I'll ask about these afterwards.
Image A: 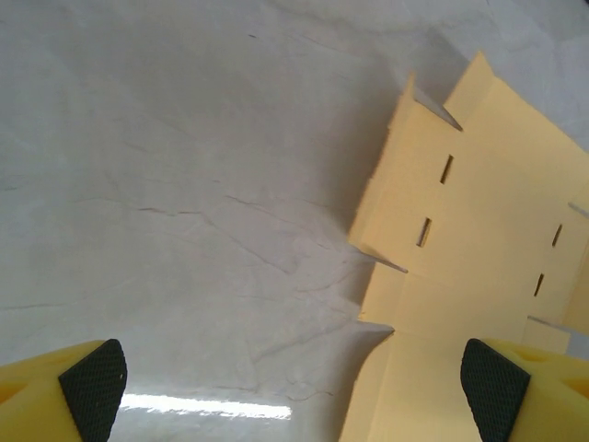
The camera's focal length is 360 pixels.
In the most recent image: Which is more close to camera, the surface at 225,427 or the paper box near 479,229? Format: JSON {"estimate": "surface at 225,427"}
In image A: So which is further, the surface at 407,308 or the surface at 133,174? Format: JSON {"estimate": "surface at 407,308"}
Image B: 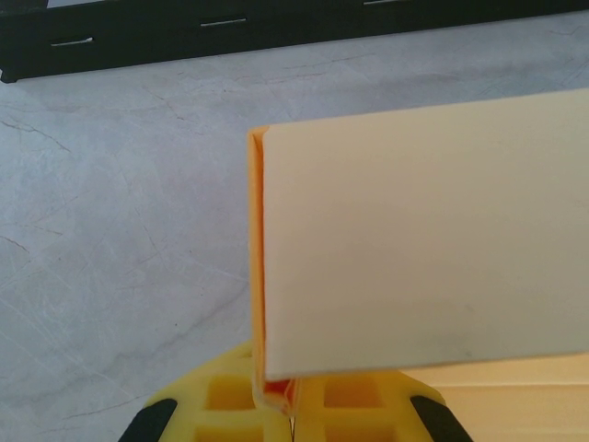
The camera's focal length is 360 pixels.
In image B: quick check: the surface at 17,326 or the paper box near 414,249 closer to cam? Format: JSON {"estimate": "paper box near 414,249"}
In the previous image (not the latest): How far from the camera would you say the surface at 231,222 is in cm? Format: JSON {"estimate_cm": 18.6}
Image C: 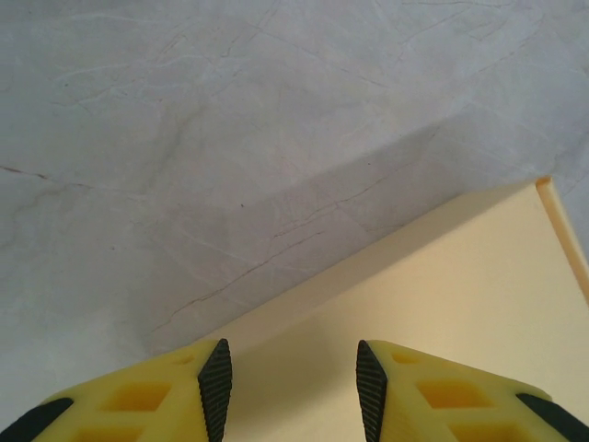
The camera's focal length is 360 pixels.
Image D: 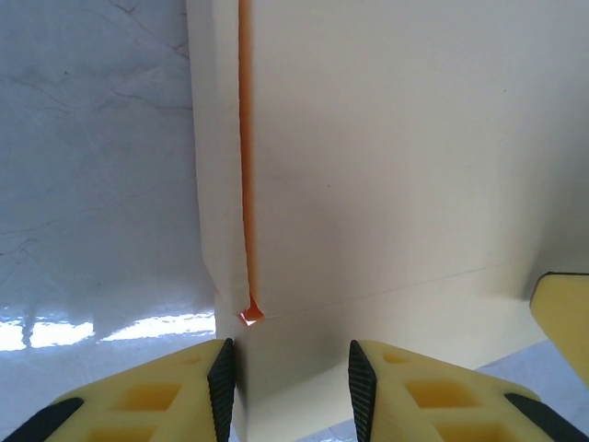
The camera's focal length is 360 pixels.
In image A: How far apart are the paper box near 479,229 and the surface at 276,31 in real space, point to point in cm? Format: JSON {"estimate_cm": 20.1}
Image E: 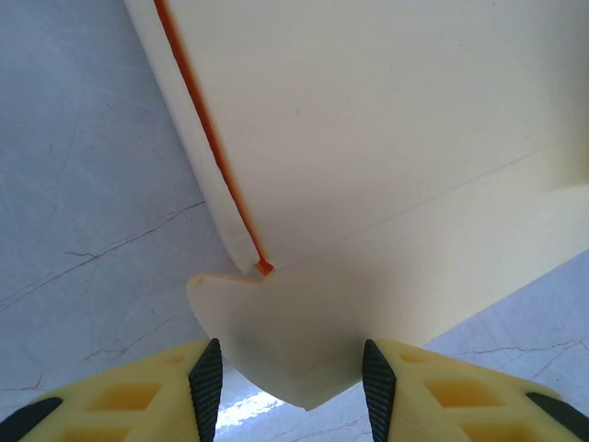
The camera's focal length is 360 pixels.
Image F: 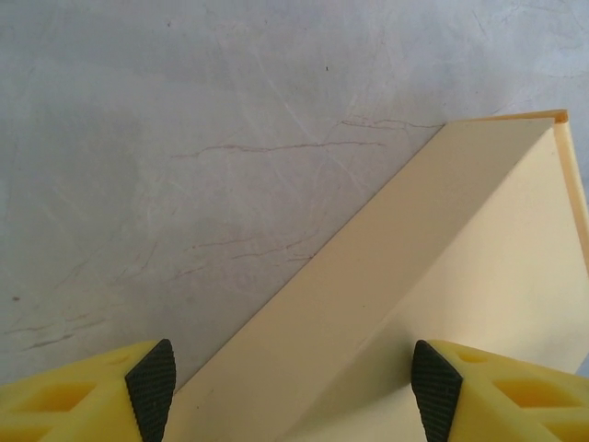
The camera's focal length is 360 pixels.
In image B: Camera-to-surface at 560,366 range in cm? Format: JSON {"estimate_cm": 12.7}
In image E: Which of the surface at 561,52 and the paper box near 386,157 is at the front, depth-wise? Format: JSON {"estimate": "paper box near 386,157"}
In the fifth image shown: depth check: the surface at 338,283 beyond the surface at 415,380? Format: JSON {"estimate": true}
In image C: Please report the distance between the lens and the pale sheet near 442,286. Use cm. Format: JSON {"estimate_cm": 10.9}
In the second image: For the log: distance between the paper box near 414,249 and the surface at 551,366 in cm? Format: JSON {"estimate_cm": 11.8}
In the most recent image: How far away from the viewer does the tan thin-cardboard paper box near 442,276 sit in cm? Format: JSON {"estimate_cm": 9.6}
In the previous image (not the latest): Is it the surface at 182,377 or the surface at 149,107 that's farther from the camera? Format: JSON {"estimate": "surface at 149,107"}
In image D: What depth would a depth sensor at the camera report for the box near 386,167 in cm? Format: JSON {"estimate_cm": 9.1}
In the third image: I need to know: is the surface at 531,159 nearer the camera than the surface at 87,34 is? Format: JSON {"estimate": false}
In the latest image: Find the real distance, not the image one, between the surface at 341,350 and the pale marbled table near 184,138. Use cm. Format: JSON {"estimate_cm": 6.7}
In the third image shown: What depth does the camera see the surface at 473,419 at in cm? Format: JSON {"estimate_cm": 5.6}
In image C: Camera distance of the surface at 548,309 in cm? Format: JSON {"estimate_cm": 11.7}
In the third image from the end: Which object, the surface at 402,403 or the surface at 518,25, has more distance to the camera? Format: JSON {"estimate": "surface at 518,25"}
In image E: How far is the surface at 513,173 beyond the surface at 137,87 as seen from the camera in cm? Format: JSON {"estimate_cm": 3.4}
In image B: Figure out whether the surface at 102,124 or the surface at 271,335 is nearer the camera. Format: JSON {"estimate": "surface at 271,335"}
